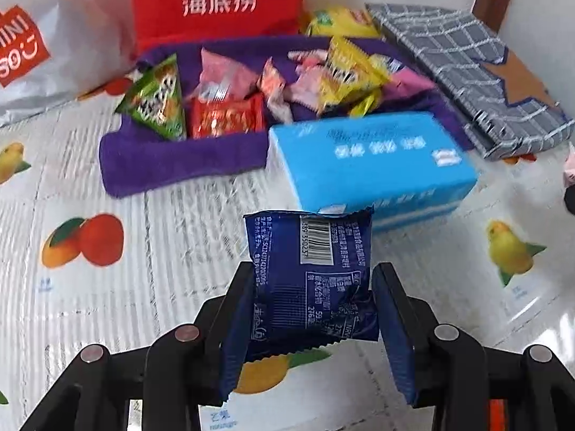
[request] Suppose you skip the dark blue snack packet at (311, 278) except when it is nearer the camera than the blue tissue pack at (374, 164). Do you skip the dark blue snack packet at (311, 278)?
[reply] no
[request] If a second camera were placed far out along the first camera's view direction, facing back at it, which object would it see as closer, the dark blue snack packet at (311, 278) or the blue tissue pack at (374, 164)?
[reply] the blue tissue pack
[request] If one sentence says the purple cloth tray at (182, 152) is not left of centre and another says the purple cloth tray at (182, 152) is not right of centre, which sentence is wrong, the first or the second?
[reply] the first
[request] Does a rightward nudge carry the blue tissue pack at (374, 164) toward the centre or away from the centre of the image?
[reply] away from the centre
